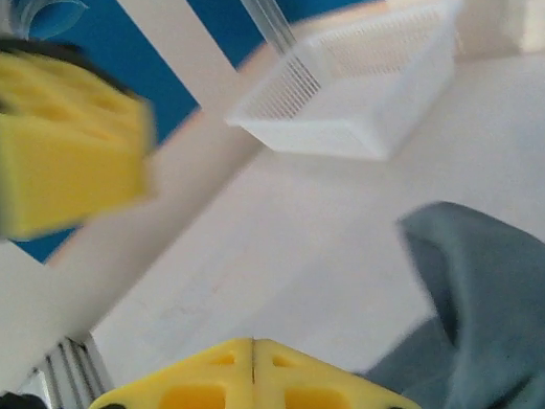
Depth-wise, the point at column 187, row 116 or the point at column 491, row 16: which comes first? the point at column 491, row 16
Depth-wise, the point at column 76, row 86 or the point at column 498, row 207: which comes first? the point at column 76, row 86
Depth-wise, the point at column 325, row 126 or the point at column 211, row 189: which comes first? the point at column 325, row 126
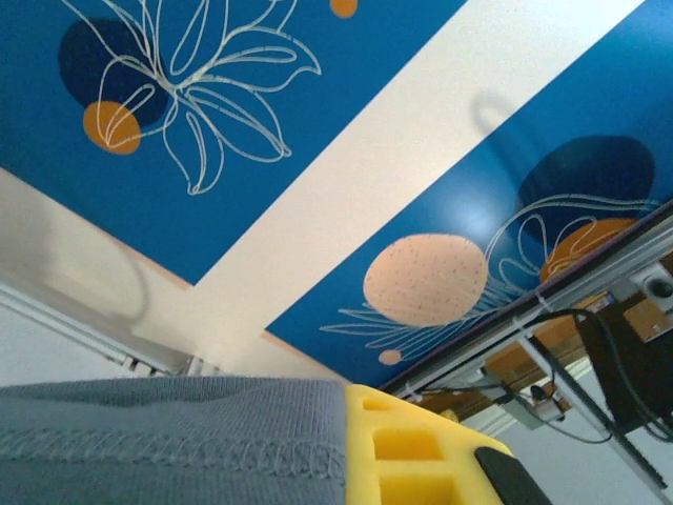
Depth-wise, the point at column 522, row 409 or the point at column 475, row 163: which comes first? the point at column 475, row 163
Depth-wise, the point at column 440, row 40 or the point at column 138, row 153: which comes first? the point at column 440, row 40
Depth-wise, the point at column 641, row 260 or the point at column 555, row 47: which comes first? the point at column 555, row 47
